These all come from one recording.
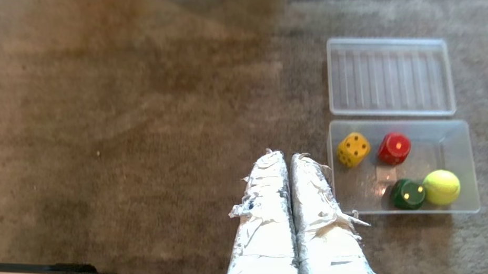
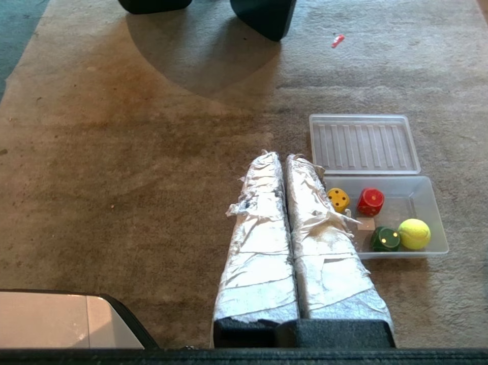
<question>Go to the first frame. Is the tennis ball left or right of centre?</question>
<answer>right</answer>
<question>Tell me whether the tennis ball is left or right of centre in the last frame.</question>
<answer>right</answer>
